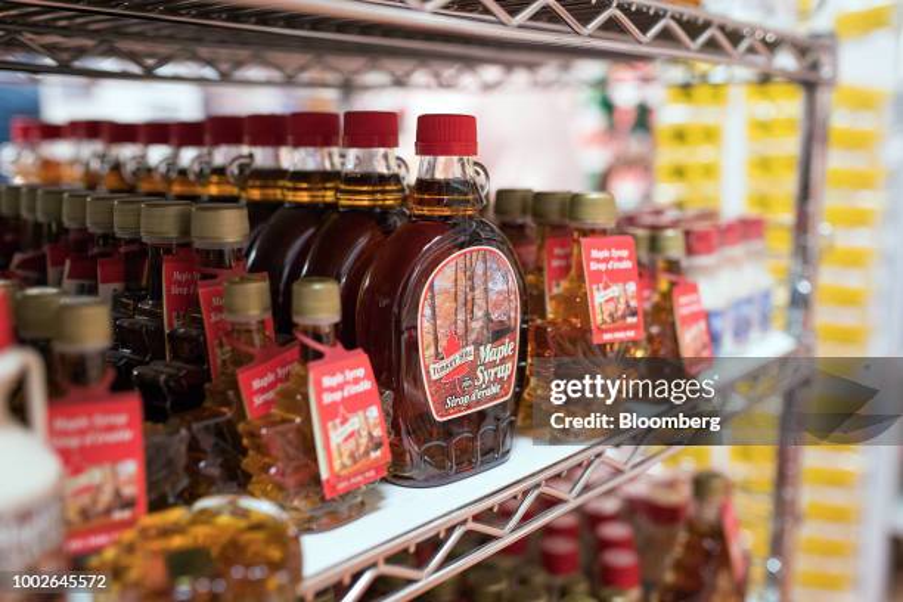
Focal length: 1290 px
In this image, the depth of the red screw cap at (446, 136) is roughly 64.5 cm.
Between the red hang tag at (99, 465) and the bottle label at (469, 332), the lens is nearest to the red hang tag.
The gold foil cap at (219, 225) sits 62.5 cm from the camera.
Seen from the camera, of pixel (244, 374) and pixel (574, 416) the further one is pixel (574, 416).
The distance from the camera to the maple syrup bottle at (446, 319) comes out to 65.9 cm.
